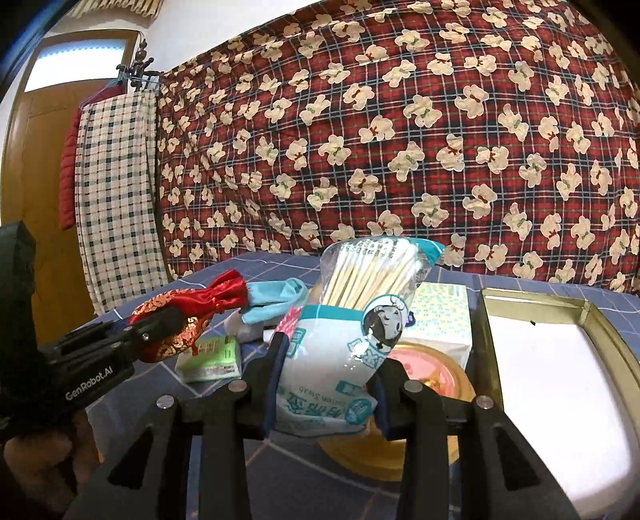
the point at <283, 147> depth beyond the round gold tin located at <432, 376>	38.7 cm
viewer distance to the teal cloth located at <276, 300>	22.0 cm
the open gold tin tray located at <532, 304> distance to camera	23.6 cm
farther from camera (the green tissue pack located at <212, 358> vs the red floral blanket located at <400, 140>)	The red floral blanket
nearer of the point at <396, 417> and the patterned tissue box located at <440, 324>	The point at <396, 417>
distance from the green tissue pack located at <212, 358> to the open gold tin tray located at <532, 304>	39.0 cm
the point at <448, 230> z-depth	45.3 cm
